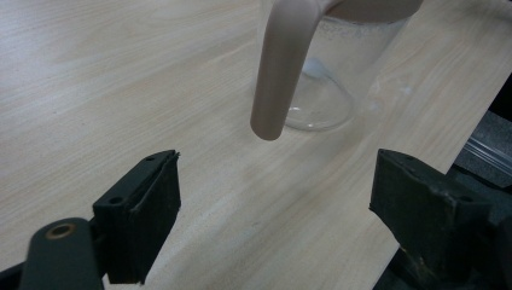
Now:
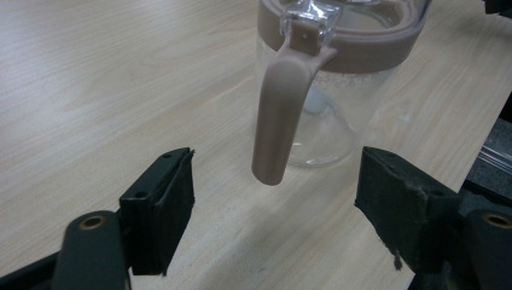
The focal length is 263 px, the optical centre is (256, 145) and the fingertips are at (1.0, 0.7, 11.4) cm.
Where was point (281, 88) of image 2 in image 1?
[287, 26]
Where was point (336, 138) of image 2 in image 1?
[335, 104]
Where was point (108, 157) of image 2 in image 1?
[101, 110]
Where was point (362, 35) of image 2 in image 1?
out of view
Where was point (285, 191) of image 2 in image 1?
[282, 151]
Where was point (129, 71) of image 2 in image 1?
[126, 29]
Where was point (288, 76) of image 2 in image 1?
[294, 11]
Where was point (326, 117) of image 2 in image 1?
[326, 83]
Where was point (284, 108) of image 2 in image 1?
[289, 50]
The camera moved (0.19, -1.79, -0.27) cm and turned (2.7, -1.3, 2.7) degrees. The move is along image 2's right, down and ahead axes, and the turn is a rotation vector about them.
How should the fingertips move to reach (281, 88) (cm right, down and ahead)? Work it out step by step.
In image 1: (287, 26)
Lens distortion: small
Without the rotation = (287, 26) rotated by (-2.7, 1.3, -2.7) degrees = (287, 39)
Disparity in y = 39 − 88 = -49 px
Pixels from centre = 39 − 145 = -106 px
Depth = (focal length × move down − pixels from centre × move ahead) ÷ disparity = (263 × (-1.79) − (-106) × (-0.27)) ÷ (-49) = (-470.77 − 28.62) ÷ (-49) = -499.39 ÷ (-49) = 10.2 cm
Right of the camera = (x − centre x) × depth ÷ focal length = (281 − 256) × 10.2 ÷ 263 = 1.0 cm
Down from the camera = (y − centre y) × depth ÷ focal length = (88 − 145) × 10.2 ÷ 263 = -2.2 cm
From the fingertips = (right, down, depth) − fingertips = (1.0, -2.2, 10.2) − (1.0, 0.7, 11.4) = (0.0, -2.9, -1.2) cm
Between the fingers? no
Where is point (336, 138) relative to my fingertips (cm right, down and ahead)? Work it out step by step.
In image 1: (335, 104)
Lens distortion: small
Without the rotation = (335, 104) rotated by (-2.7, 1.3, -2.7) degrees = (339, 113)
Disparity in y = 113 − 138 = -25 px
Pixels from centre = 113 − 145 = -32 px
Depth = (focal length × move down − pixels from centre × move ahead) ÷ disparity = (263 × (-1.79) − (-32) × (-0.27)) ÷ (-25) = (-470.77 − 8.64) ÷ (-25) = -479.41 ÷ (-25) = 19.2 cm
Right of the camera = (x − centre x) × depth ÷ focal length = (336 − 256) × 19.2 ÷ 263 = 5.8 cm
Down from the camera = (y − centre y) × depth ÷ focal length = (138 − 145) × 19.2 ÷ 263 = -0.5 cm
From the fingertips = (right, down, depth) − fingertips = (5.8, -0.5, 19.2) − (1.0, 0.7, 11.4) = (4.8, -1.2, 7.8) cm
Between the fingers? no
